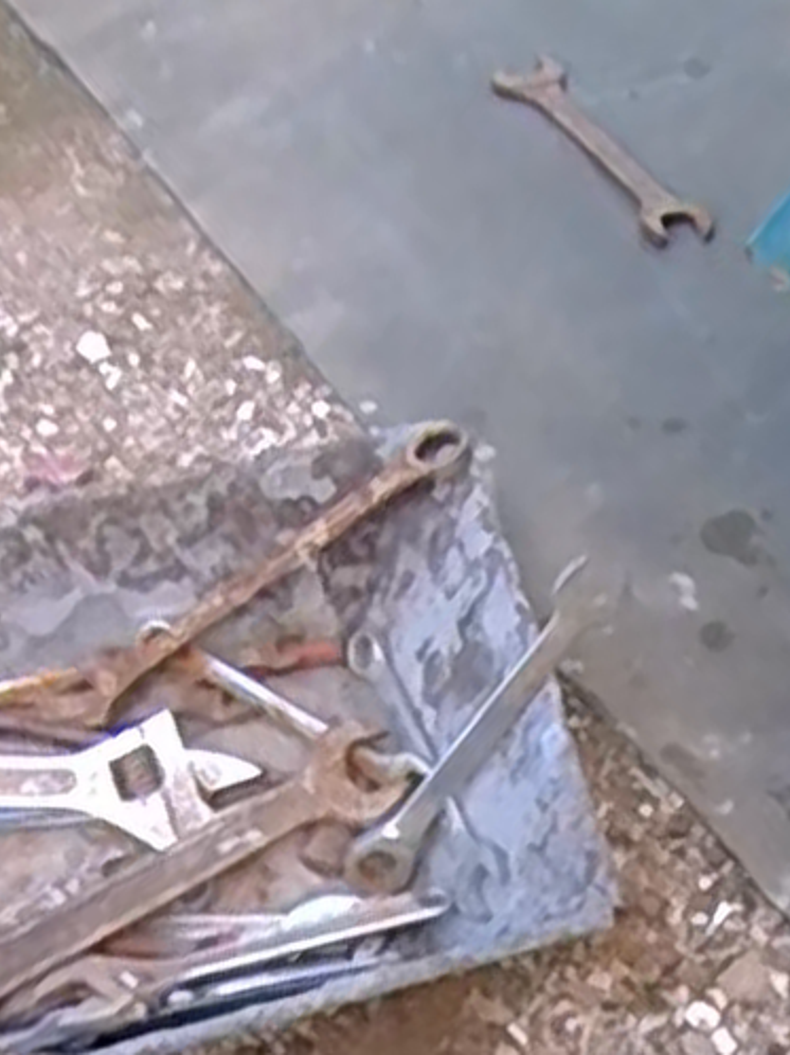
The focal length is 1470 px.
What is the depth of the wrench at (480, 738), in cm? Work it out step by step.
Opposite edges: (602, 574), (360, 888)
Real size across the view ≈ 19.7 cm
Apparent size = sqrt((602 - 360)^2 + (888 - 574)^2) = 396 px
Distance from the camera = focal length * real size / apparent size = 1470 * 19.7 / 396 = 73.1 cm
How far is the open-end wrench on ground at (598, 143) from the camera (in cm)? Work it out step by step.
Opposite edges: (529, 70), (706, 241)
Real size across the view ≈ 18.9 cm
Apparent size = sqrt((706 - 529)^2 + (241 - 70)^2) = 246 px
Distance from the camera = focal length * real size / apparent size = 1470 * 18.9 / 246 = 112.9 cm
